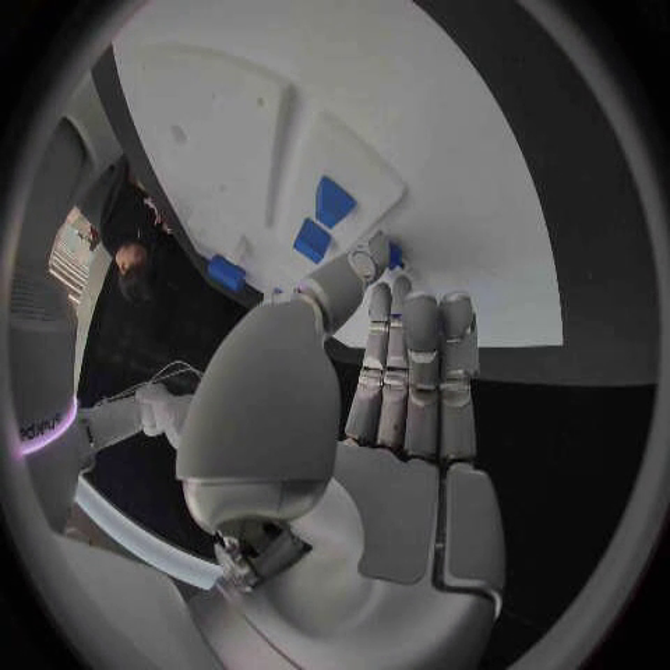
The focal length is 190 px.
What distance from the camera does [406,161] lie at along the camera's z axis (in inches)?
2.76

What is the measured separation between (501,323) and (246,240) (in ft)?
0.886

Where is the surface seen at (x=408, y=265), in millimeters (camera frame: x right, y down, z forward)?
(52, -41, 129)

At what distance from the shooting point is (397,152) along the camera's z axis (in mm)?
69

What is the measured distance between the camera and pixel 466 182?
6.3 cm

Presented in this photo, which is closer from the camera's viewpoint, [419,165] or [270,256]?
[419,165]

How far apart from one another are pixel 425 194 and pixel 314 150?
5.8 centimetres

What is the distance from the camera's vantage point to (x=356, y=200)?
0.301ft

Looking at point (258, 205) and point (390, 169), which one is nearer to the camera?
point (390, 169)

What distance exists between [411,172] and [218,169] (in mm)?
131

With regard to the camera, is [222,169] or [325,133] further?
[222,169]

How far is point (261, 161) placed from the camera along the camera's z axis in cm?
8.8

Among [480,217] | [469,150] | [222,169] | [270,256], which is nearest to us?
[469,150]

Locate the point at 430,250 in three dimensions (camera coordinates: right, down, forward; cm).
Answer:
(6.0, -4.4, 10.8)

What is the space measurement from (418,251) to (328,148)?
7.6cm

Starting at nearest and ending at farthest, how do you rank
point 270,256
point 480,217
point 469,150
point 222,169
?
1. point 469,150
2. point 480,217
3. point 222,169
4. point 270,256

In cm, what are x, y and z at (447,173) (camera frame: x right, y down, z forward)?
(5.1, -5.9, 6.6)

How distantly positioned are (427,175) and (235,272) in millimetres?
298

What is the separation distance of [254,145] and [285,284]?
0.179 meters

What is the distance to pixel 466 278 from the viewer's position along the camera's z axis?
4.33 inches

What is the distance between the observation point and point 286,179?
0.107 m

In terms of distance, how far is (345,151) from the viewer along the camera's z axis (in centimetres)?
7.1

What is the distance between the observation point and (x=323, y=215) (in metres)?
0.087
